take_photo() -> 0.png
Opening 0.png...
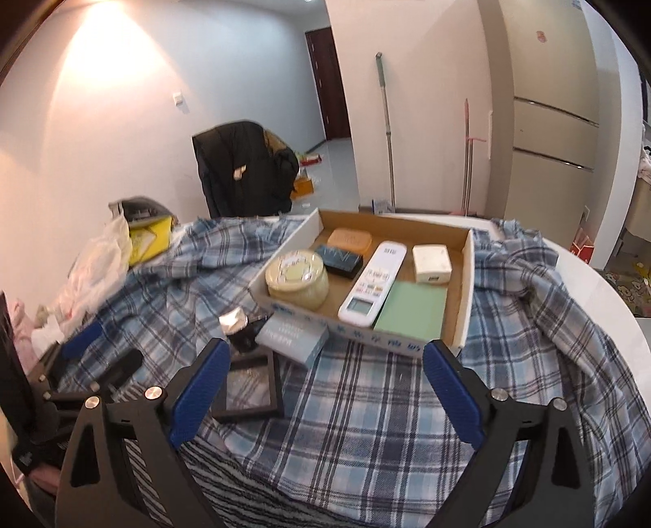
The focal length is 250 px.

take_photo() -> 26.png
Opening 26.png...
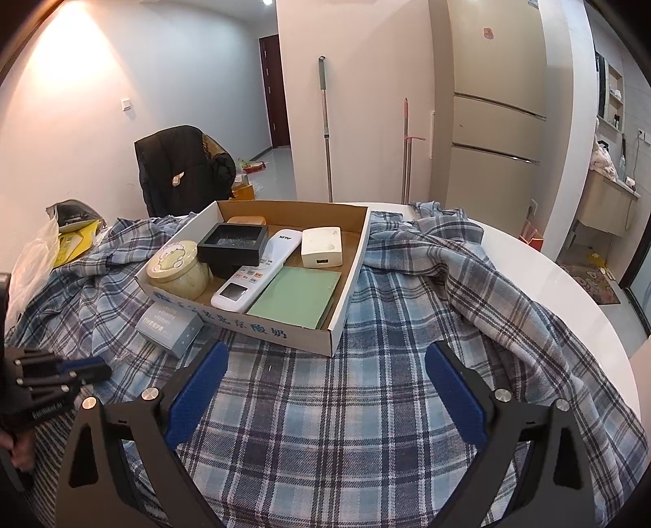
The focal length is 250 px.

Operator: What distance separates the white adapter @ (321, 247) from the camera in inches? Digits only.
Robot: 10.7
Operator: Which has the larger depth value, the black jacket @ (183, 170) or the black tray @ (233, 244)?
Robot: black jacket
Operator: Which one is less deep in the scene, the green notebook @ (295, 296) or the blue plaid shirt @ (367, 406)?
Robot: blue plaid shirt
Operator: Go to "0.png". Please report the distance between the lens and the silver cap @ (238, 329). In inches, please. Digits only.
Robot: 9.6
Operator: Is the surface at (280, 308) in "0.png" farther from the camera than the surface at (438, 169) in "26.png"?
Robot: no
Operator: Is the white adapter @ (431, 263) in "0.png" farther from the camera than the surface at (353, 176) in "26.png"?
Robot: no
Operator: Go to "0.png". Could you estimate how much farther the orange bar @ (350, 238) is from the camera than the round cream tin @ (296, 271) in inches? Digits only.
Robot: 2.9
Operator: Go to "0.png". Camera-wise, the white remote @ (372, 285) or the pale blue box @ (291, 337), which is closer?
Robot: pale blue box
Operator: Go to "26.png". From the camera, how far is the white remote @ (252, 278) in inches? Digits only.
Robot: 9.8
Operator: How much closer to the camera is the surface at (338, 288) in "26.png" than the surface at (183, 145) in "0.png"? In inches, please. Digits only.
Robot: 52.6
